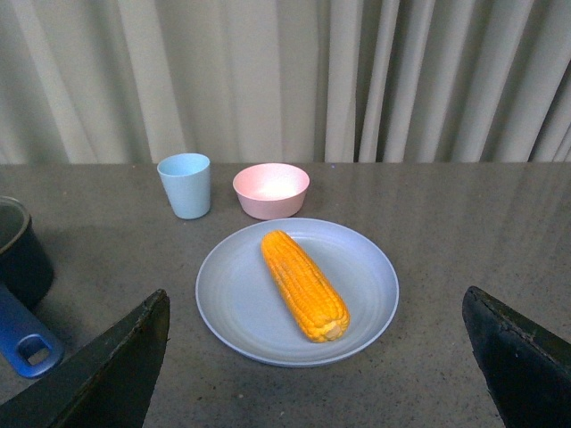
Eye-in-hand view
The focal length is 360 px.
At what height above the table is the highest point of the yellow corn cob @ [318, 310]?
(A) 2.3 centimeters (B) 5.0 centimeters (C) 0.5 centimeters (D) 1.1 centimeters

(B)

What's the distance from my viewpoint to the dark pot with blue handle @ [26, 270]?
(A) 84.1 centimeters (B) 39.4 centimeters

(B)

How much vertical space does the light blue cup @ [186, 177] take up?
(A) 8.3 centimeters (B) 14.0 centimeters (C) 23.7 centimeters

(A)

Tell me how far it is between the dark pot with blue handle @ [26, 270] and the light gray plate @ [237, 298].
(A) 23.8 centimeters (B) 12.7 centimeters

(A)

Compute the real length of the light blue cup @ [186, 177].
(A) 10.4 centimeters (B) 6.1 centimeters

(A)

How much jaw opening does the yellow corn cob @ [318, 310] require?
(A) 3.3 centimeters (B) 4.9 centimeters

(B)

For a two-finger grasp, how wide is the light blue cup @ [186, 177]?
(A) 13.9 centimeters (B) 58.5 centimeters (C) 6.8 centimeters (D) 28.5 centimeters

(C)

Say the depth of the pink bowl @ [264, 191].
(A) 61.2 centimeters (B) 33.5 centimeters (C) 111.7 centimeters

(A)

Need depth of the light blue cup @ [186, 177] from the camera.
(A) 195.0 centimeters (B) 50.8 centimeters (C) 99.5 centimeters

(B)

